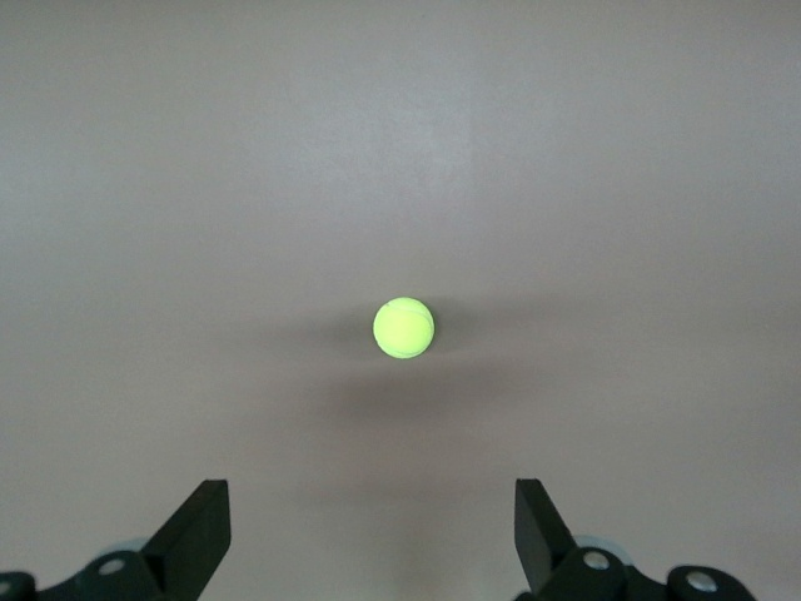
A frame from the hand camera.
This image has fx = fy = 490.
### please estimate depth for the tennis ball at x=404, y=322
About 480 mm.

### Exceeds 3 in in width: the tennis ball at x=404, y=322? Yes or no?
No.

